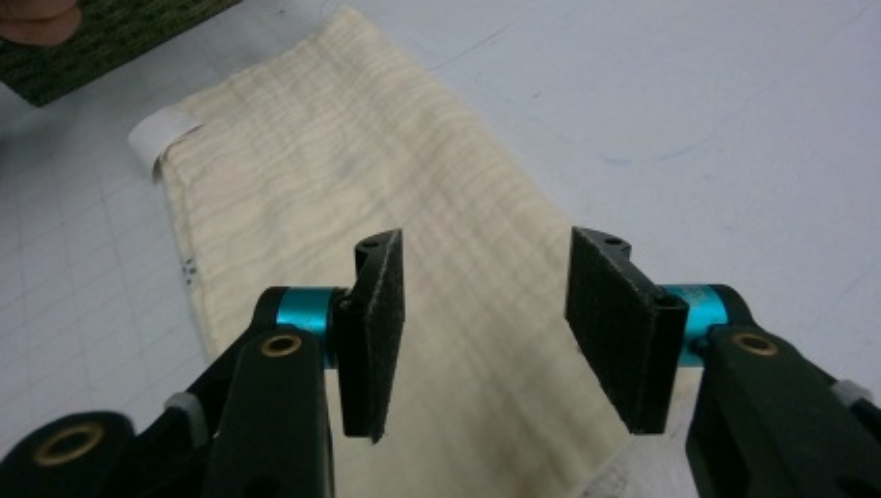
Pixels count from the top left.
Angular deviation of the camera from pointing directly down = 36°
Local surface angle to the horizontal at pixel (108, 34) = 87°
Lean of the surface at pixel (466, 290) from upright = 90°
